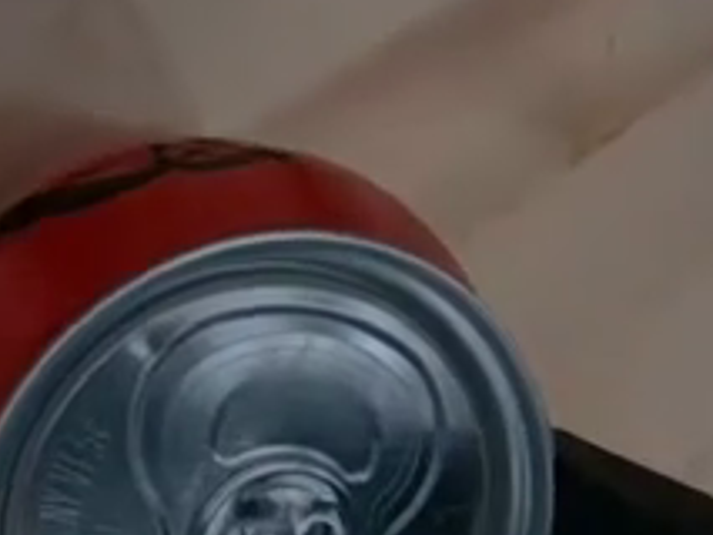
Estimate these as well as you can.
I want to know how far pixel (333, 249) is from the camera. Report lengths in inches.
Pixel (333, 249) sits about 3.7in away.
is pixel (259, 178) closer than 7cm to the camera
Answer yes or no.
no
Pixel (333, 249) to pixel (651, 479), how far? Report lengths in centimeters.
It's about 3.4cm.
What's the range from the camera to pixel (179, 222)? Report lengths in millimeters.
The depth is 92mm.
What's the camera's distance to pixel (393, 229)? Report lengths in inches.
It's 3.9in away.
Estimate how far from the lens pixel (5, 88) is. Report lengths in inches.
Pixel (5, 88) sits about 7.6in away.
